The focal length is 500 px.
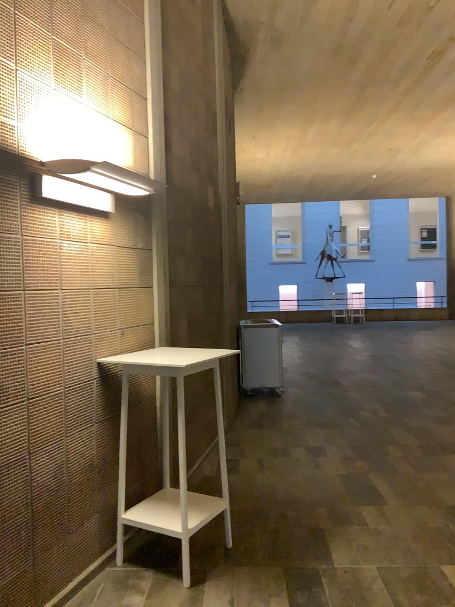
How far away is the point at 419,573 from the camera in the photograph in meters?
2.68

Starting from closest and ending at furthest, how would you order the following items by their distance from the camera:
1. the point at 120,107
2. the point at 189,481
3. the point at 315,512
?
the point at 120,107 → the point at 315,512 → the point at 189,481

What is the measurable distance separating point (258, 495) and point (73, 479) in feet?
5.13

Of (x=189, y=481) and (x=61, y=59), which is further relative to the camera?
(x=189, y=481)

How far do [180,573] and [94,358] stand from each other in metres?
1.24

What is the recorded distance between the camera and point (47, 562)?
2.44 metres

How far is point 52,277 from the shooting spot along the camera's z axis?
2.50m

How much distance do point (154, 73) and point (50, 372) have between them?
2198mm

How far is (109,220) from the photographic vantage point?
117 inches

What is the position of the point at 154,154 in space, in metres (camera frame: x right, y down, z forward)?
(-0.50, -0.98, 3.45)

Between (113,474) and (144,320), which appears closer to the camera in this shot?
(113,474)

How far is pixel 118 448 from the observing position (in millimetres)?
2914

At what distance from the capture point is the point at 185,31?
14.0ft

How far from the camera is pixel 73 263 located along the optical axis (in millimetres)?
2658

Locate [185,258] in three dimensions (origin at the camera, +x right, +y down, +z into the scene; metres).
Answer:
(-0.35, -0.33, 4.28)

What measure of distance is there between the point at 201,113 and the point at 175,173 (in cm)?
92

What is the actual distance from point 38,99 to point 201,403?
284 cm

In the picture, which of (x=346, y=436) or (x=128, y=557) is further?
(x=346, y=436)

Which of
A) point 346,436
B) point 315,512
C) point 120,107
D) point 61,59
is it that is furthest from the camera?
point 346,436

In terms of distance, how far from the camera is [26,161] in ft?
7.40

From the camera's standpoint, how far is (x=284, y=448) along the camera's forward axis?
470 centimetres

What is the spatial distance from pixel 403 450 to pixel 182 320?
2.33 m

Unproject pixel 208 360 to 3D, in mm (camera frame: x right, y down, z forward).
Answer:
(-103, 365, 2891)
